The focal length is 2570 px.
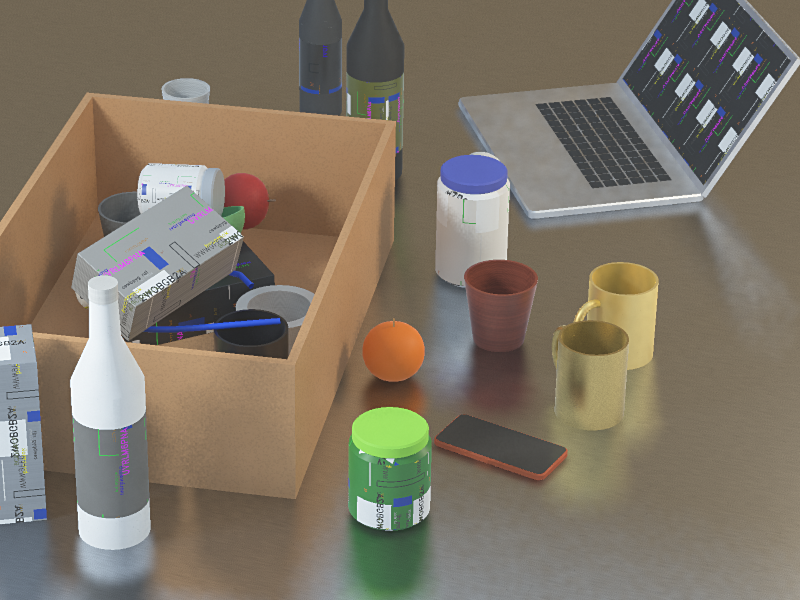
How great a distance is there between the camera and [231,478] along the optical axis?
2.795m

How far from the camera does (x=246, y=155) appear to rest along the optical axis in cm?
327.2

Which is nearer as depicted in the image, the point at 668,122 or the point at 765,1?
the point at 668,122

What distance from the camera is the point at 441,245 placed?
125.57 inches

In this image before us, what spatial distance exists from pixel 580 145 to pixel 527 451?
0.765m

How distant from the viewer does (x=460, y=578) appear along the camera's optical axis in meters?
2.672

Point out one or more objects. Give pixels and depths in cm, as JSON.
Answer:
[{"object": "cup", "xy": [499, 303], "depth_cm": 302.3}, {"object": "box", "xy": [161, 259], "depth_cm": 287.1}]

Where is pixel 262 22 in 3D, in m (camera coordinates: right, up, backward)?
(-0.208, 0.420, -3.899)

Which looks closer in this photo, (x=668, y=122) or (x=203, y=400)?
(x=203, y=400)

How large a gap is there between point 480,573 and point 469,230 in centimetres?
60.2

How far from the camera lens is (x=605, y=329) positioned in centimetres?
294.1

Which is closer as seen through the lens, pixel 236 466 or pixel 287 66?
pixel 236 466

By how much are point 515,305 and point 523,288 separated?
62 mm

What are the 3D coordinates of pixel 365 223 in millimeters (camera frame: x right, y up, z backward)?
(-41, 91, -3070)

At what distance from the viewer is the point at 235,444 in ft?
9.094

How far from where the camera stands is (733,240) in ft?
10.895

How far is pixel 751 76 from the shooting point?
341.3 centimetres

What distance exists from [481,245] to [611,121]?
501 mm
